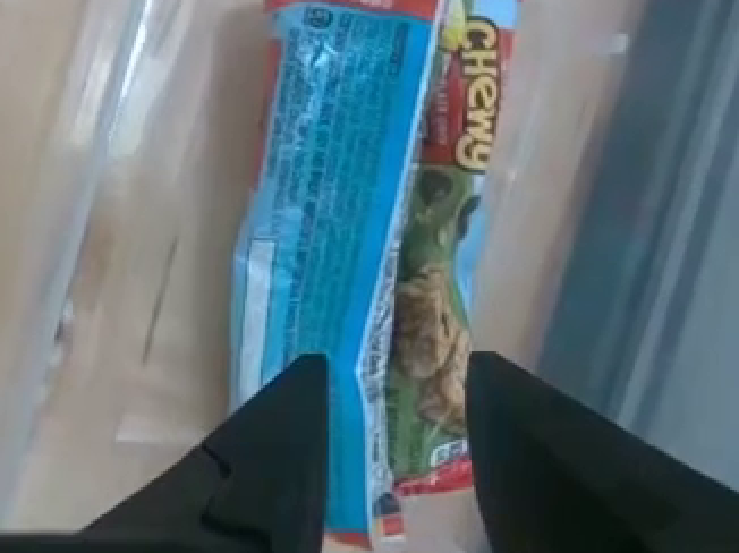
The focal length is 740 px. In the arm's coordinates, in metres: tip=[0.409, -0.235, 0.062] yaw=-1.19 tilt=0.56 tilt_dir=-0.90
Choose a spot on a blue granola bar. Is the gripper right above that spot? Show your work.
Blue granola bar: pixel (325, 205)
Going straight down, the gripper lands at: (251, 300)
Error right in the image ≈ 0.012 m
Error up in the image ≈ 0.020 m
Image right, in the arm's axes = (cos(yaw), sin(yaw)) = (cos(-1.19), sin(-1.19)) = (0.372, -0.928)
Image up, in the arm's axes = (-sin(yaw), cos(yaw)) = (0.928, 0.372)
Move = error right × image right + error up × image up = 0.012 × (0.372, -0.928) + 0.020 × (0.928, 0.372) = (0.023, -0.004) m
Goal = tip + move = (0.409, -0.235) + (0.023, -0.004) = (0.432, -0.239) m
Distance to move = √(0.023² + (-0.004)²) = 0.023 m
Lined up (within 0.02 m)? 0.023 ≥ 0.02, so no
